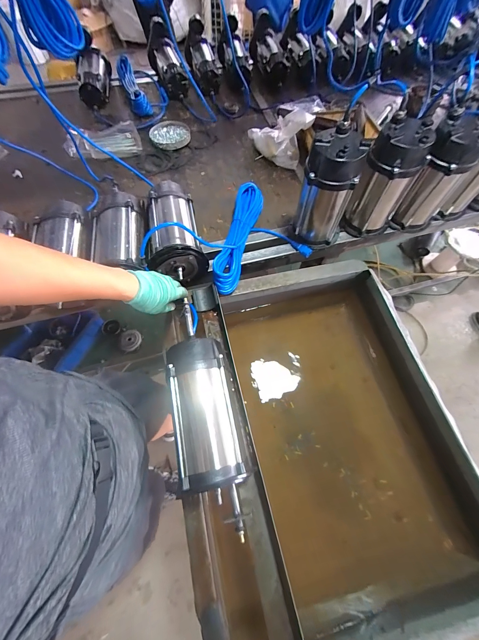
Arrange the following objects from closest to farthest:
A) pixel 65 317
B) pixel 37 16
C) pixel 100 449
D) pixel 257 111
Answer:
pixel 100 449, pixel 37 16, pixel 257 111, pixel 65 317

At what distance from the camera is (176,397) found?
1.521ft

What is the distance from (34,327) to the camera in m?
1.26

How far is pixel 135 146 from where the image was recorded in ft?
2.93

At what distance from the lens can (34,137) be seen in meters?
1.08

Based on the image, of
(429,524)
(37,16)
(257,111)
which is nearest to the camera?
(37,16)

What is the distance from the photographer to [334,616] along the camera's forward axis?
1.680ft

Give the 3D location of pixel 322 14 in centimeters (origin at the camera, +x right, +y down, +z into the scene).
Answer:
(18.6, -68.5, 58.1)

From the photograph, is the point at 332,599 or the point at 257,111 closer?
the point at 332,599

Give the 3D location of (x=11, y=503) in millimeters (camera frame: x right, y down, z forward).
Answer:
(-189, 152, 214)

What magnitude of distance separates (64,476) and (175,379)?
21.5cm

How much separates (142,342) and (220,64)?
1305 mm

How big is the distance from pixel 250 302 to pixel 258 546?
1.727 ft

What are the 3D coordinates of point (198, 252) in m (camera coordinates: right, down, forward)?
(-0.095, -0.156, 0.598)

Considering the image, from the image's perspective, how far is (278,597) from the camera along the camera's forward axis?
432 millimetres

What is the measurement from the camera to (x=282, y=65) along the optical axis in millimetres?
1008

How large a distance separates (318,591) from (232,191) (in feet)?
3.43

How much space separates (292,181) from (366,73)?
64.1 cm

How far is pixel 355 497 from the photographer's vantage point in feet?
2.11

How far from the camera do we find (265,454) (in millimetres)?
705

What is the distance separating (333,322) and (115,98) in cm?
122.7

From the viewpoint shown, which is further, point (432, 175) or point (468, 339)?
point (468, 339)

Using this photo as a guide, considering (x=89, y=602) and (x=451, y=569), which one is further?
(x=451, y=569)
